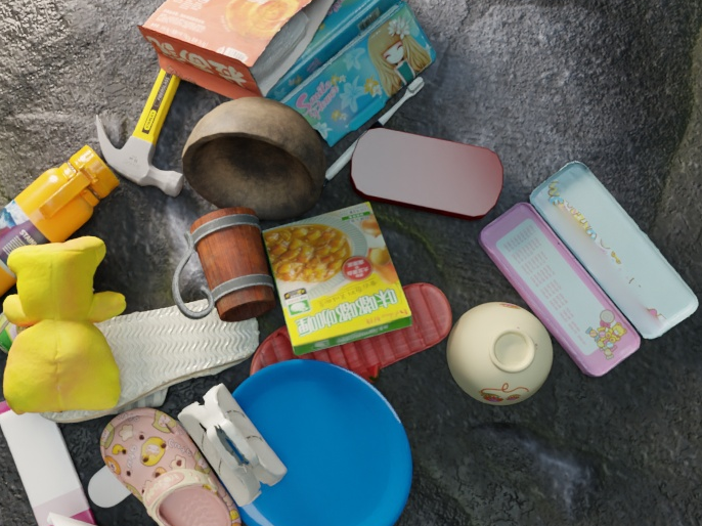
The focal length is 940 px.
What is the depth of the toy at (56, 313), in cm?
101.8
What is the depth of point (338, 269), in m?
1.041
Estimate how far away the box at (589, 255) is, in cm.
106.2
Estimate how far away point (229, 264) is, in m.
1.022
